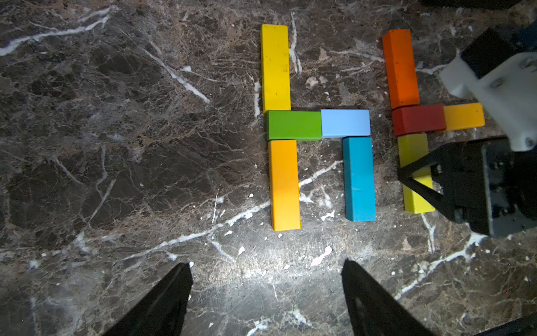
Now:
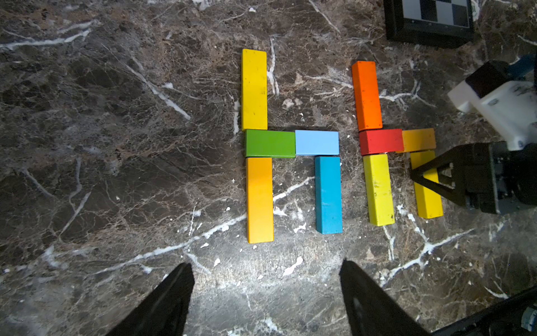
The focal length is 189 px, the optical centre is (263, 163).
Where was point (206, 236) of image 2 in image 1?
[230, 223]
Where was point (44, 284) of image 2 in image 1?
[76, 268]
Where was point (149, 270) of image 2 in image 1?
[174, 257]
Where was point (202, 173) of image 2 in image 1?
[223, 158]
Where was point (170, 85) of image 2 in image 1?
[189, 68]
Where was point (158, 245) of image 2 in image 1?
[182, 232]
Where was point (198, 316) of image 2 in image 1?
[224, 305]
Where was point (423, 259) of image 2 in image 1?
[469, 251]
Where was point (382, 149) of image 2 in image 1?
[420, 129]
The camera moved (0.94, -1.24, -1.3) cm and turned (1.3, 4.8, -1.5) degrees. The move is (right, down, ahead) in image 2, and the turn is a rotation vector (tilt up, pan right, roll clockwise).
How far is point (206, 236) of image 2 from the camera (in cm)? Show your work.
In image 1: (230, 223)
Lens distortion: small
With the camera's turn undone = (230, 223) rotated by (-1.3, -4.8, 1.5) degrees = (211, 228)
Shift in y = 228 - 236 = -8 px, too small to triangulate
Estimated depth ≈ 21.4 cm
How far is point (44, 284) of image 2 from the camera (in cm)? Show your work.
In image 1: (76, 268)
Lens distortion: small, but non-square pixels can throw off triangulation
Estimated depth ≈ 17.8 cm
